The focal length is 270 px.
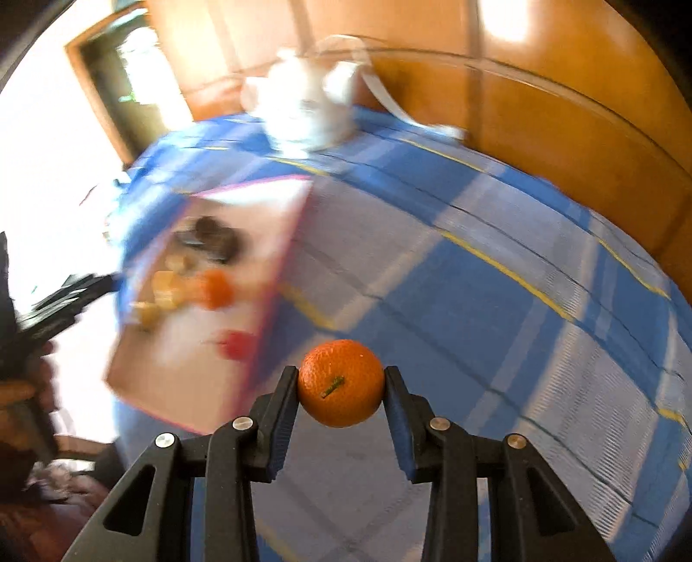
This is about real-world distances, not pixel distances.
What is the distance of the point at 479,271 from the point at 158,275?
14.94 inches

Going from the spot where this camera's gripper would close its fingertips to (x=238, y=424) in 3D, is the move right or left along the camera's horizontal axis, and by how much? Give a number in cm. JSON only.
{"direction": "left", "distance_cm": 3.4}

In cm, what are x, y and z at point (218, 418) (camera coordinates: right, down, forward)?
(-10.2, 9.7, 18.9)

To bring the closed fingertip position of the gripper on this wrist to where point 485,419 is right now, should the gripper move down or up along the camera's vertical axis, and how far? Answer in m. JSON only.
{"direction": "down", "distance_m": 0.051}

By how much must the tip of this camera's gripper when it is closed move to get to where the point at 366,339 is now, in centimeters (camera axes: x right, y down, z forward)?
(2.0, -0.6, 8.5)

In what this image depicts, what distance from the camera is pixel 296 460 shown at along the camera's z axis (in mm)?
168

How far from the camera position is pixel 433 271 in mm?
239

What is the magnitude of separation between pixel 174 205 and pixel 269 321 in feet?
1.08

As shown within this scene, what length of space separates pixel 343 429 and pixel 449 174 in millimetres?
335

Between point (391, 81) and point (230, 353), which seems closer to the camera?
point (230, 353)

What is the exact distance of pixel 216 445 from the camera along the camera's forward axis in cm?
6.4

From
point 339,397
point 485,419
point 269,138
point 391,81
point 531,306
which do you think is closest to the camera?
point 339,397

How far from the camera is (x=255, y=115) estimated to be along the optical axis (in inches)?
16.16

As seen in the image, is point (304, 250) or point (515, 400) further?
point (304, 250)

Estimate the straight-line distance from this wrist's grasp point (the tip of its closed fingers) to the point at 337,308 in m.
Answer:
0.11

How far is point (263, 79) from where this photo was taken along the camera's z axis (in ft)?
1.11

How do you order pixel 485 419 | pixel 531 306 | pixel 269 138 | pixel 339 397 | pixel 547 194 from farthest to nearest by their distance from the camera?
pixel 269 138, pixel 547 194, pixel 531 306, pixel 485 419, pixel 339 397

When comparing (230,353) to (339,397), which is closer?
(339,397)

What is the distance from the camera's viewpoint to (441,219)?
271 millimetres

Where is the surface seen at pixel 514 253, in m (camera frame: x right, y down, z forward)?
(0.183, -0.051, 0.233)

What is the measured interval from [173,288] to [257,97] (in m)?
0.38

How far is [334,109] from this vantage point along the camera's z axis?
1.122ft

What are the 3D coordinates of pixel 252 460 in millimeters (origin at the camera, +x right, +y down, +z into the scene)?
(-26, 46, 65)

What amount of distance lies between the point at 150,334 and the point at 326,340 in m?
0.21

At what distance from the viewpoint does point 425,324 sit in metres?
0.21

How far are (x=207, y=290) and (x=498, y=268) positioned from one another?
0.28 m

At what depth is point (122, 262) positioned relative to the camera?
341 millimetres
